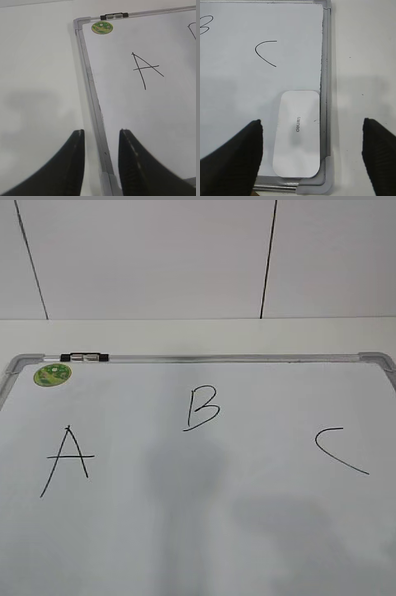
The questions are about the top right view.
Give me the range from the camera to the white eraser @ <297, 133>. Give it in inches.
11 inches.
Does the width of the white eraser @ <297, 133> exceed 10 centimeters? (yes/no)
No.
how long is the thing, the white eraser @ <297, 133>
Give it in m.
0.13 meters.
